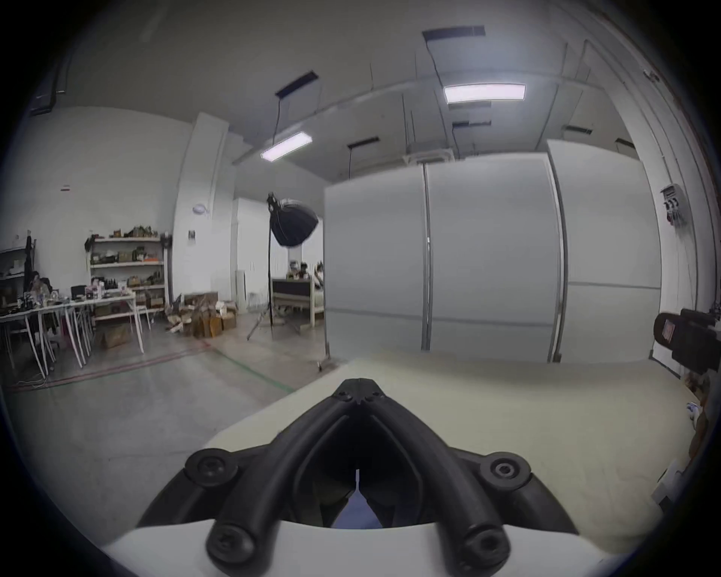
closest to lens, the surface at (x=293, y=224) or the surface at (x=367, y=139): the surface at (x=293, y=224)
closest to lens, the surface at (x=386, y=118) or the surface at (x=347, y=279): the surface at (x=347, y=279)
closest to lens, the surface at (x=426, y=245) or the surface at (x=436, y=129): the surface at (x=426, y=245)
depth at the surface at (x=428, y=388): 0.77 metres
